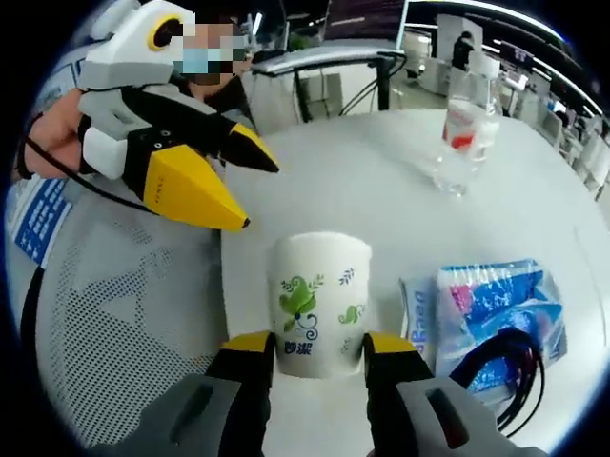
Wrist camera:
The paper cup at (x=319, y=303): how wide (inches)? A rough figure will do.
2 inches.

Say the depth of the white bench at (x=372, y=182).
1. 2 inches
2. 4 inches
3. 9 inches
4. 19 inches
3.

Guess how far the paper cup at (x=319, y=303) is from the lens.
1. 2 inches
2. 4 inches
2.

